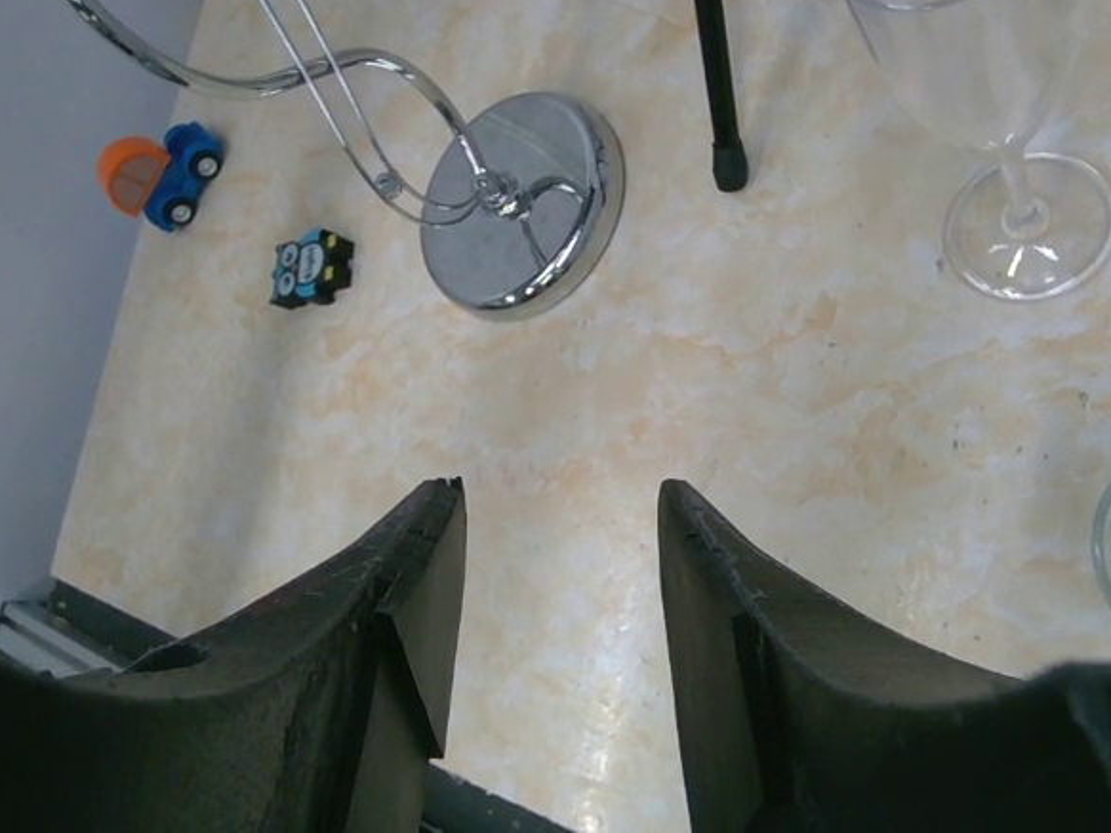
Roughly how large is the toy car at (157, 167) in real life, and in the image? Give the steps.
Physical span ≈ 9.1 cm
Edge pixels: (132, 215), (181, 125)
Span in the image = √((181 − 132)² + (215 − 125)²) = 102 px
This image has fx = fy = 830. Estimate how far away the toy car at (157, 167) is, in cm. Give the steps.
Distance = focal length × physical span / span in the image = 830 × 9.1 / 102 = 74.0 cm
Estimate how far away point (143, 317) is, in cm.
75.2
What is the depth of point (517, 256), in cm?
49.2
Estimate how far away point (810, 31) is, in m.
0.440
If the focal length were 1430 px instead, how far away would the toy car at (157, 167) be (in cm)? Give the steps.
Distance = focal length × physical span / span in the image = 1430 × 9.1 / 102 = 127.6 cm
